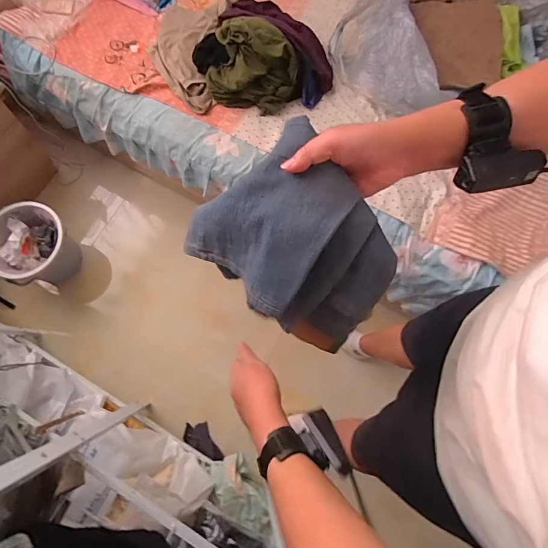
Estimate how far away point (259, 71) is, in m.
1.033
